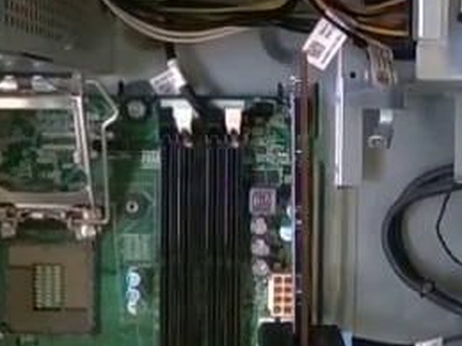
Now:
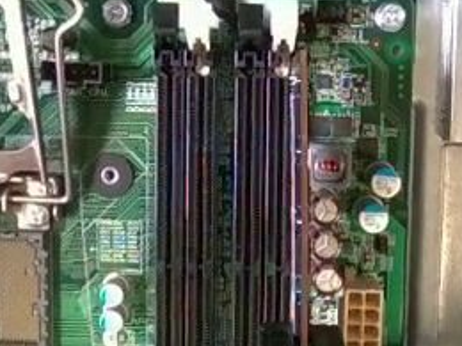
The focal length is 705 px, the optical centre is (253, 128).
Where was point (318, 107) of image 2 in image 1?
[257, 165]
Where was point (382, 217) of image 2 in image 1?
[293, 230]
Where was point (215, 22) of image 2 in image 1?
[195, 115]
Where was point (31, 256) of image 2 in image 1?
[84, 256]
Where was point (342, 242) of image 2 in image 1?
[271, 246]
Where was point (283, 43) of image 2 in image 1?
[233, 130]
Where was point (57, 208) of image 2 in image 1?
[100, 226]
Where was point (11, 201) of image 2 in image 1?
[73, 222]
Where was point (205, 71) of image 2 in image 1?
[189, 145]
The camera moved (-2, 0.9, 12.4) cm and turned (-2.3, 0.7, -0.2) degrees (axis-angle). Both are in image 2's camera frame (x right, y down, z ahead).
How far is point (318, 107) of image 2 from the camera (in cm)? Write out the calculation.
Same point in image 1: (257, 165)
Lens distortion: small
With the camera's turn undone = (257, 165) rotated by (2.3, -0.7, 0.2) degrees = (248, 137)
Shift in x = 248 - 318 = -70 px
Pixels from centre = 248 - 253 = -5 px
Depth = (focal length * move right - pixels from centre * move ahead) / shift = (705 * (-2) - (-5) * 12.4) / (-70) = (-1410 - (-62)) / (-70) = -1348 / (-70) = 19.3 cm
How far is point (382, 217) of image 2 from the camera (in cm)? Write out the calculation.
Same point in image 1: (293, 230)
Lens distortion: small
With the camera's turn undone = (293, 230) rotated by (2.3, -0.7, 0.2) degrees = (284, 201)
Shift in x = 284 - 382 = -98 px
Pixels from centre = 284 - 253 = 31 px
Depth = (focal length * move right - pixels from centre * move ahead) / shift = (705 * (-2) - 31 * 12.4) / (-98) = (-1410 - 384.4) / (-98) = -1794.4 / (-98) = 18.3 cm
